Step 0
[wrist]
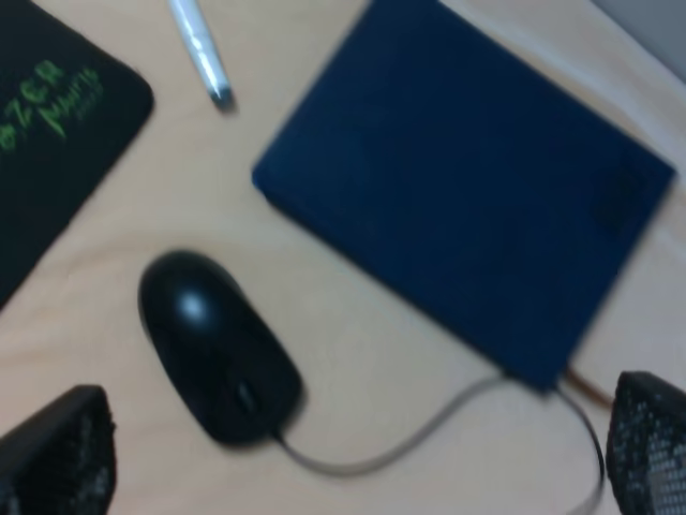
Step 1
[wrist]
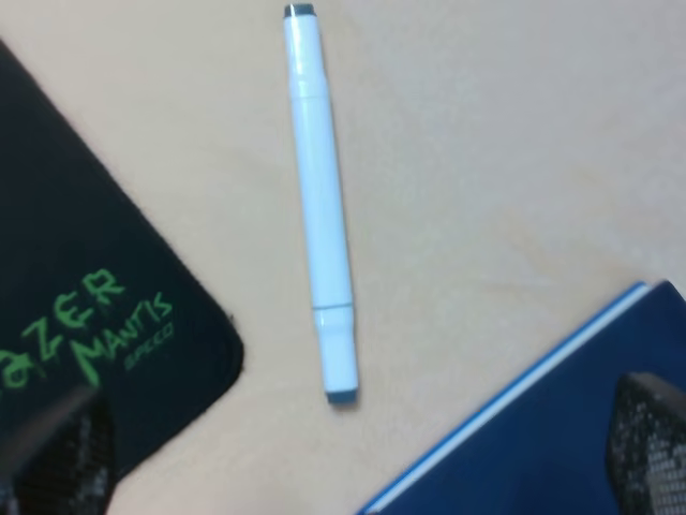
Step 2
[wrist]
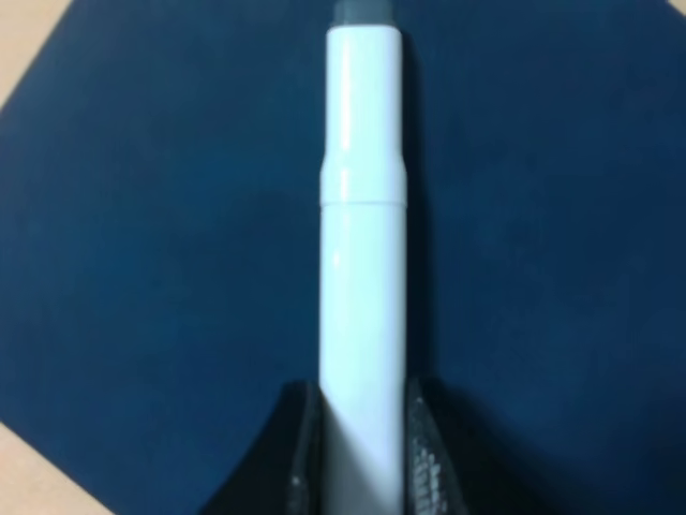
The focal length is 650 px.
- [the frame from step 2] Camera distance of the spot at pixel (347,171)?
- 11.2 centimeters from the camera.
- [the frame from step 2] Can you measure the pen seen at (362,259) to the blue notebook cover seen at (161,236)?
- 5.0 centimeters or so.
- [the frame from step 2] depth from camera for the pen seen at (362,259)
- 10.9 centimeters or so.
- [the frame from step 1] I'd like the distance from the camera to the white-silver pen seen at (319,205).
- Roughly 24.7 centimeters.
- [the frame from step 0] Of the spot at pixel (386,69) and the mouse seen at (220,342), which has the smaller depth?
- The mouse seen at (220,342) is in front.
